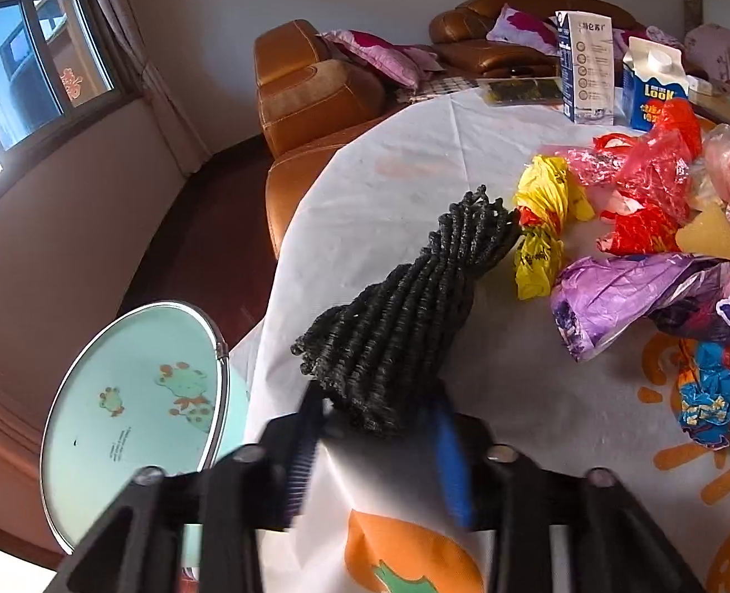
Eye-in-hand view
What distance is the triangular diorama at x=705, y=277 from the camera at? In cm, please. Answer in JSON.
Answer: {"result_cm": null}
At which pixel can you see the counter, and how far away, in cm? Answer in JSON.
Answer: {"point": [373, 184], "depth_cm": 25.9}
